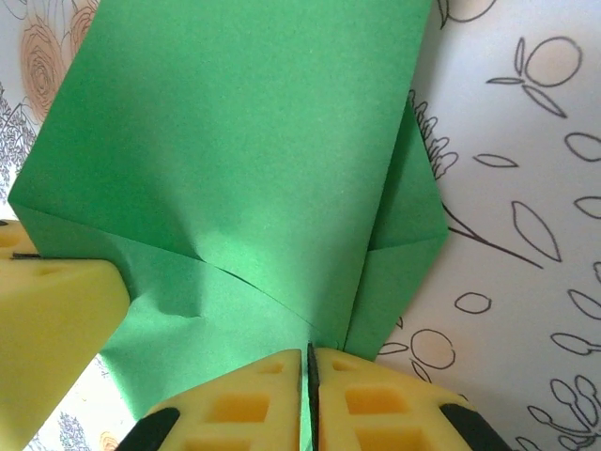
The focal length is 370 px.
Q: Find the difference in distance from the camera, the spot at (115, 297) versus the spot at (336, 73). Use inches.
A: 1.0
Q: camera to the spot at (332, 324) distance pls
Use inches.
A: 3.3
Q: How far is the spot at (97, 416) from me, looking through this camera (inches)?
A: 7.8
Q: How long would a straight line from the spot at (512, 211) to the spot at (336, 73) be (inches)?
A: 1.5
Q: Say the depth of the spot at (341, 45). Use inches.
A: 2.5
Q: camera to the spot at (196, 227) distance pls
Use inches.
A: 3.6
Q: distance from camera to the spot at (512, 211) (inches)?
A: 2.4
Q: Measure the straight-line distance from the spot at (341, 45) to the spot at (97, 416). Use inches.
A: 8.9
